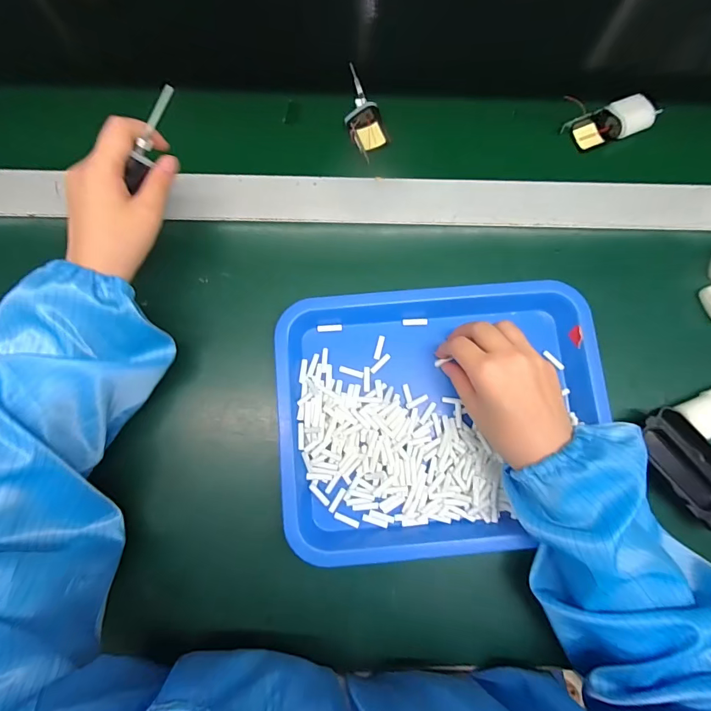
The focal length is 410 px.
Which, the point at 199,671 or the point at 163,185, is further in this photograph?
the point at 163,185

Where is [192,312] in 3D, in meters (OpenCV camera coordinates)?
(-0.156, -0.041, 0.389)

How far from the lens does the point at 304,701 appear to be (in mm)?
250

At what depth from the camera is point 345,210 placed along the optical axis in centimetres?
41.6

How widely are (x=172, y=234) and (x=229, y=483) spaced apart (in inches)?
9.53

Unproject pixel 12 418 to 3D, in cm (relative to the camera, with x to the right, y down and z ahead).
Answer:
(-22.6, 4.1, 26.9)

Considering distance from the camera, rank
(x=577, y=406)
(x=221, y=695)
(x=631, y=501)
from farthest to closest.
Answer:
(x=577, y=406)
(x=631, y=501)
(x=221, y=695)

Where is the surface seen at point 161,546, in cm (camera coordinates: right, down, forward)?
(-16.5, 16.3, 34.6)

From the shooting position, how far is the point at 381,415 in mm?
365

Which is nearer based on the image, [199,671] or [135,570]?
[199,671]

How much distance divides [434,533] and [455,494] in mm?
39

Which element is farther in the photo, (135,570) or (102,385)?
(135,570)

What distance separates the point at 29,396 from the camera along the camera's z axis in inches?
10.90

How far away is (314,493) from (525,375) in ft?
0.661

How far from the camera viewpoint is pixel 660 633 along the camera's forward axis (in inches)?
10.37

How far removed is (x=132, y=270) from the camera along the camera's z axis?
318 millimetres

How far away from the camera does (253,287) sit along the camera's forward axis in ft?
1.314

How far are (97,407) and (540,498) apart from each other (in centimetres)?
33.4

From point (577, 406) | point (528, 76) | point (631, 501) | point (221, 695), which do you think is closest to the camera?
point (221, 695)

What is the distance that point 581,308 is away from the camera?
0.367m

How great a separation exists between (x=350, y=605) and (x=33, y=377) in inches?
11.89

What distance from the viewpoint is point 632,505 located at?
0.869 feet

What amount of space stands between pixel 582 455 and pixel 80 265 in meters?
0.380
